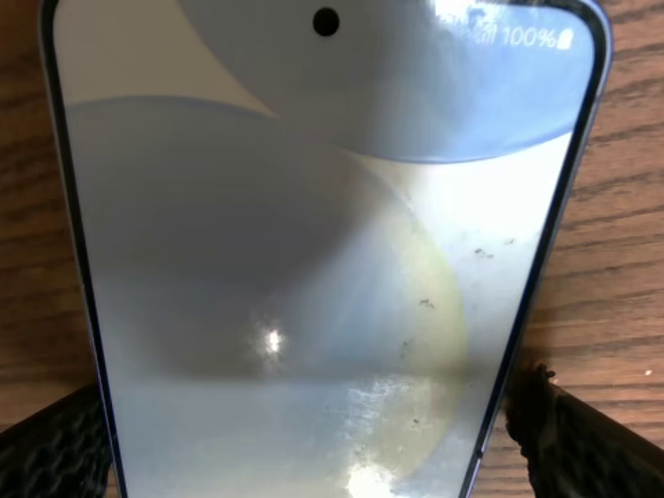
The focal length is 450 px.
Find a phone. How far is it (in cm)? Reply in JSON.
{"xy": [320, 147], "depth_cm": 6.9}
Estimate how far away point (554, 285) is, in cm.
8.4
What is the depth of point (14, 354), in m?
0.09
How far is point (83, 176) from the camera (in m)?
0.07
